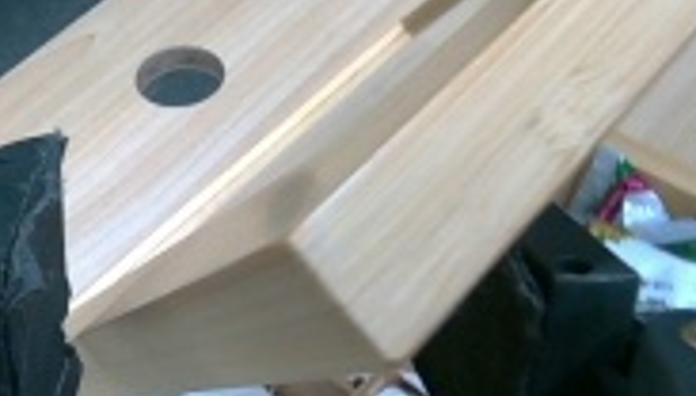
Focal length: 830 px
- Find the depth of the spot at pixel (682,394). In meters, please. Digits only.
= 0.071
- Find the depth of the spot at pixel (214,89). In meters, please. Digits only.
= 0.449
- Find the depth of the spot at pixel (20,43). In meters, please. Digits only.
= 1.465
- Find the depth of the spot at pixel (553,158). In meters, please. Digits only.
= 0.082
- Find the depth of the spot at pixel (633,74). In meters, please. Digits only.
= 0.089
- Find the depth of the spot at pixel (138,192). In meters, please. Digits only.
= 0.398
